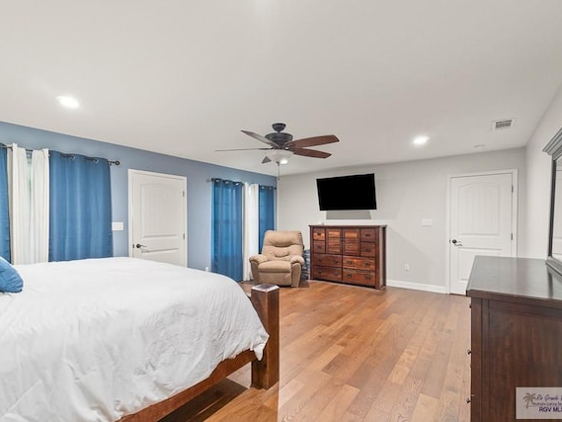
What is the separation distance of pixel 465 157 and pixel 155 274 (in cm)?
481

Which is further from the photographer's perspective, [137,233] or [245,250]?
[245,250]

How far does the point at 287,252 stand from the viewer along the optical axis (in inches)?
223

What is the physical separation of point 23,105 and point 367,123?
3.24 meters

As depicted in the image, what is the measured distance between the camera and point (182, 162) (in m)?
4.70

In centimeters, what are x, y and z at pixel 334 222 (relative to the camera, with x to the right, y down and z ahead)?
(110, 24, 597)

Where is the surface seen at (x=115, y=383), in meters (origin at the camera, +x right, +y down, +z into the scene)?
(-0.78, 0.81, 1.33)

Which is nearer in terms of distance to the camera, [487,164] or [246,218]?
[487,164]

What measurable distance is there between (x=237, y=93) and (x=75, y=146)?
8.04 feet

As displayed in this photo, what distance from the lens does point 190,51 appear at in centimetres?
172

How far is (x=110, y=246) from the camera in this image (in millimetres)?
3661

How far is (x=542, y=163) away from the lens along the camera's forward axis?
9.57 feet

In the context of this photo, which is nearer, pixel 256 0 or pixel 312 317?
pixel 256 0

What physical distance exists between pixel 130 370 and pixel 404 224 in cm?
487

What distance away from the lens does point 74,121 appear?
2.90 meters

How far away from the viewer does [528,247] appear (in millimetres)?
3730

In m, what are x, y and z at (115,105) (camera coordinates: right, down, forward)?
(-1.48, -0.94, 2.52)

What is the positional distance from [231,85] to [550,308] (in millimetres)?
2218

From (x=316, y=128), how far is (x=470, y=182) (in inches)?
118

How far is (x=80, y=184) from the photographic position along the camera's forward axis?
134 inches

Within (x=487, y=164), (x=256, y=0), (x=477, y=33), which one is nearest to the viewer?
(x=256, y=0)

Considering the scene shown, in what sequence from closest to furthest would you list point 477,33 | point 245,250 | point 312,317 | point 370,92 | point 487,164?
point 477,33 → point 370,92 → point 312,317 → point 487,164 → point 245,250

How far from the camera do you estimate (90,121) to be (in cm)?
291
